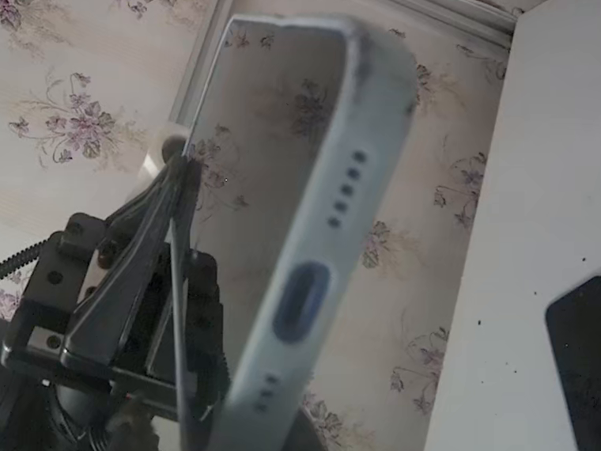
<question>Who's farther from the camera here, the case at (307,267) or pixel (34,119)?
A. pixel (34,119)
B. the case at (307,267)</question>
<answer>A</answer>
<question>depth from camera for pixel (362,216)
A. 3.0 inches
B. 1.4 inches
C. 0.6 inches
D. 0.3 inches</question>
<answer>A</answer>
<question>How far is pixel (92,51) from me, looking through this camera?
A. 11.6 inches
B. 17.2 inches
C. 37.6 inches
D. 25.4 inches</question>
<answer>D</answer>
